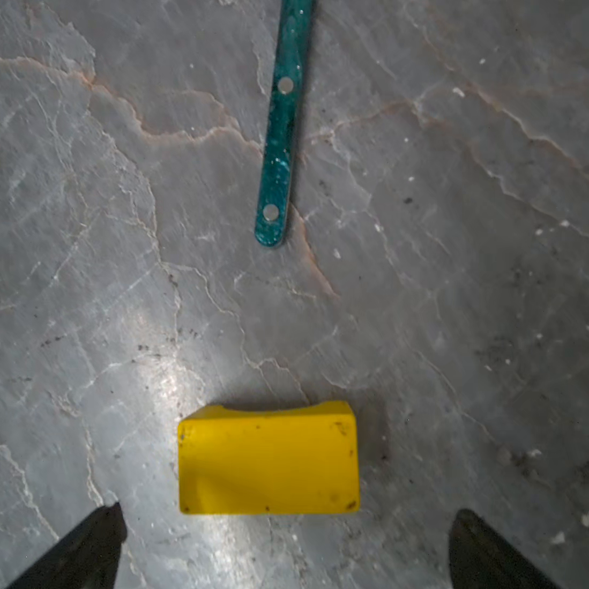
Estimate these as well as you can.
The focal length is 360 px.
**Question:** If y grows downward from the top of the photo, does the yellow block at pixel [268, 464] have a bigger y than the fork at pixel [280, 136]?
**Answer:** yes

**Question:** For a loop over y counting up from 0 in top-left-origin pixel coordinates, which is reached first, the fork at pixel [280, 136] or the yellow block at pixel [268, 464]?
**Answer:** the fork

